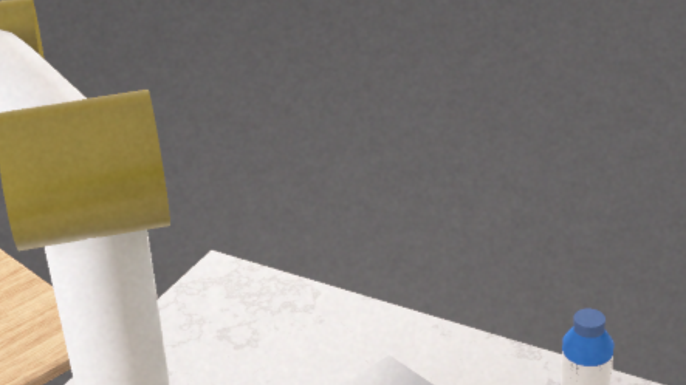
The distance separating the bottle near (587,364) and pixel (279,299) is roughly 0.38 m.
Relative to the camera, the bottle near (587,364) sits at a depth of 1.31 m.
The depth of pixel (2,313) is 2.03 m.
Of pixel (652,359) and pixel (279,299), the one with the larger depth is pixel (652,359).
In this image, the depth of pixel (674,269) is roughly 2.82 m.
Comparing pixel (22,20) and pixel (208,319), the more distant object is pixel (208,319).
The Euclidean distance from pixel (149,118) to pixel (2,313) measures 1.29 m.
